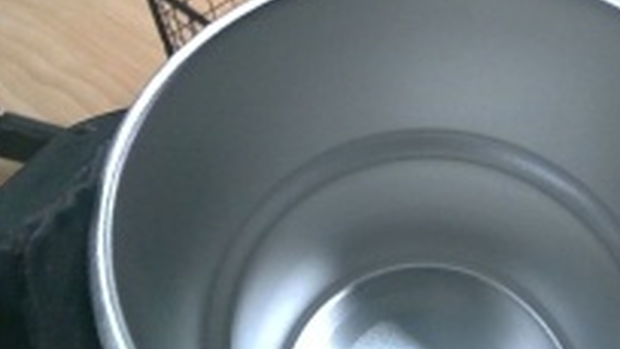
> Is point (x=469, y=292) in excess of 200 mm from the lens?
no
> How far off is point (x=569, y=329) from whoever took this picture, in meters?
0.103 m
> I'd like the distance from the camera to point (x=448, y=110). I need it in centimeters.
10.4 cm
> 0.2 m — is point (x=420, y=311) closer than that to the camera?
yes
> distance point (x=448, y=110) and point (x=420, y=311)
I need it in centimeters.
3.6 cm
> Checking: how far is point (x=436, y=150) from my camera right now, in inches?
4.3 in
